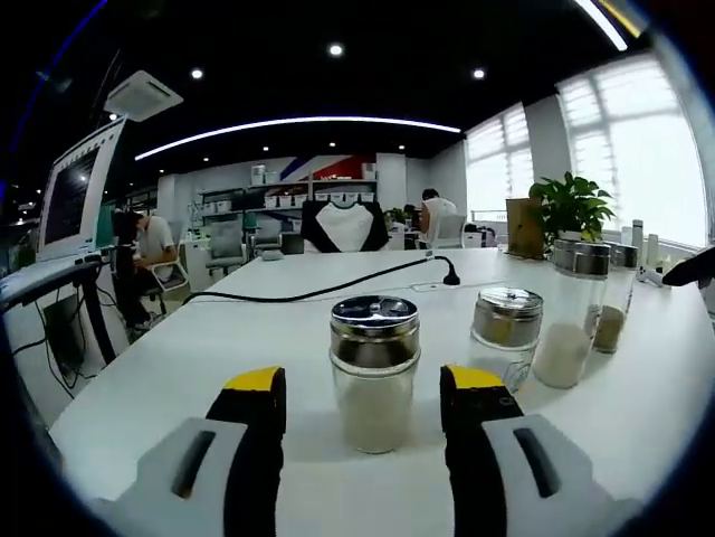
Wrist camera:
Operator: distance the point at (x=498, y=196) and the point at (x=410, y=162)
In m, please. Answer in JSON.
Robot: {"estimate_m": 2.61}
Operator: What's the depth of the point at (x=498, y=196) in this frame (m)? Answer in JSON.
Robot: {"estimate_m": 3.09}
Operator: What's the distance to the point at (x=257, y=197) from the camera position (m)? Answer in JSON.
Robot: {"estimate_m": 3.29}
